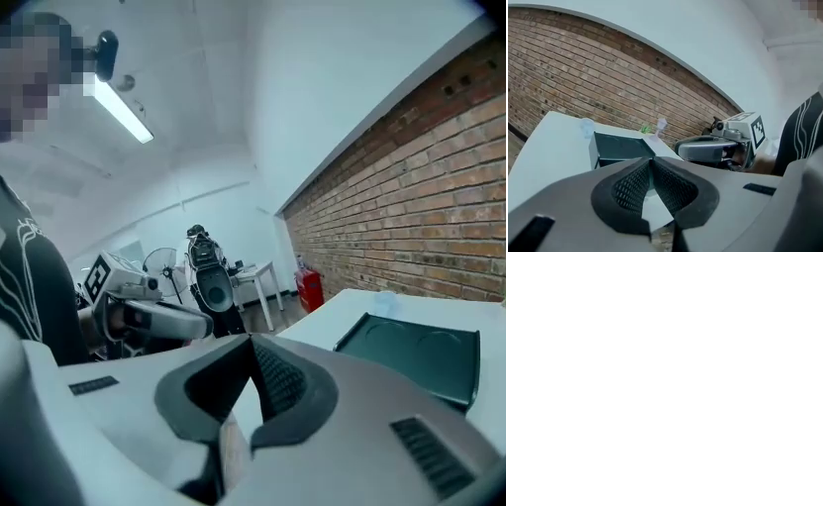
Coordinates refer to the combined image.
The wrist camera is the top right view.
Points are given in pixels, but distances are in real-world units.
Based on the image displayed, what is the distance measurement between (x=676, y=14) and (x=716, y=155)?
1.00 meters

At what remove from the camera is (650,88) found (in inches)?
32.33

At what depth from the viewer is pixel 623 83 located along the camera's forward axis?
2.387 ft

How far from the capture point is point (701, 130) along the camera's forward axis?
120.3 centimetres

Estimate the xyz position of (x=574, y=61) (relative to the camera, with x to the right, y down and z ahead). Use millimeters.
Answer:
(-704, -489, 504)

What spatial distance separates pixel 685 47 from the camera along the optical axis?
675 mm

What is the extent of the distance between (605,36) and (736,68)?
1.36m

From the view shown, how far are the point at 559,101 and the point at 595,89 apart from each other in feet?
1.19

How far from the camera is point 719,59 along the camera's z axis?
0.83 metres

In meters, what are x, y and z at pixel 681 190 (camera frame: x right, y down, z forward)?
(0.013, 0.048, 0.073)

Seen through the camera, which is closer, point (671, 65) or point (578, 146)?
point (578, 146)

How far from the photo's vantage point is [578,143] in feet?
1.05

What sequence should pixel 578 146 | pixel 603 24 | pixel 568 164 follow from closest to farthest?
pixel 568 164 → pixel 578 146 → pixel 603 24

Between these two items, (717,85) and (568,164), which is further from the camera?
(717,85)

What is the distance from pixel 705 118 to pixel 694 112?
19.0 centimetres

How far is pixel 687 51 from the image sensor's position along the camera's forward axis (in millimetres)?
692

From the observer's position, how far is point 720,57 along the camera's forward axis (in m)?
0.83

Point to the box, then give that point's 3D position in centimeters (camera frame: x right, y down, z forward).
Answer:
[618, 148], at (-16.1, 8.4, 33.7)
